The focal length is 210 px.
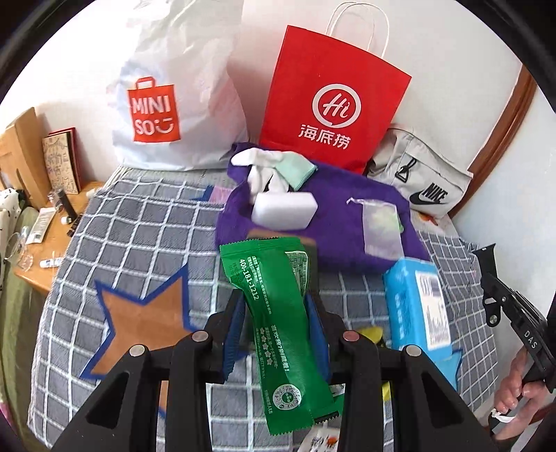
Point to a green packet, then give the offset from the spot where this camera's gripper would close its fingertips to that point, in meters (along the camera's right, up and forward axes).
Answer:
[274, 323], offset (0.000, -0.009, -0.021)

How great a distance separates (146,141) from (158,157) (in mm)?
42

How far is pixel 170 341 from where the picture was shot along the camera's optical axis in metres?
0.193

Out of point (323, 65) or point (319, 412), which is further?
point (323, 65)

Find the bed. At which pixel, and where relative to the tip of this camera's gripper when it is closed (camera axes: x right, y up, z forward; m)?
(138,222), offset (-0.196, 0.062, 0.133)

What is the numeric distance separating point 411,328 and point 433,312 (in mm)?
47

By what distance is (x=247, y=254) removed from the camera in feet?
0.431

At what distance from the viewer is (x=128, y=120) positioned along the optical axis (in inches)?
9.04

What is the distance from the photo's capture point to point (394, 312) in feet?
0.862

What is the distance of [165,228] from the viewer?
10.63 inches

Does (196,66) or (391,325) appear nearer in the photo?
(196,66)

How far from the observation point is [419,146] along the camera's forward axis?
35.2 cm

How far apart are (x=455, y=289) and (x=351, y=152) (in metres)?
0.383

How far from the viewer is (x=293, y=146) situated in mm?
373

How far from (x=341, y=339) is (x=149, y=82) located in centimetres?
32.0

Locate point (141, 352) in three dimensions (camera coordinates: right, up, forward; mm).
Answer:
(-52, -43, 63)

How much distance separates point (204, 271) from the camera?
0.249 m

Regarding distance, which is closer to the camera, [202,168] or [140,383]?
[140,383]

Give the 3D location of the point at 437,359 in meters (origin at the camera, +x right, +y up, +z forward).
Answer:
(0.214, -0.154, 0.187)
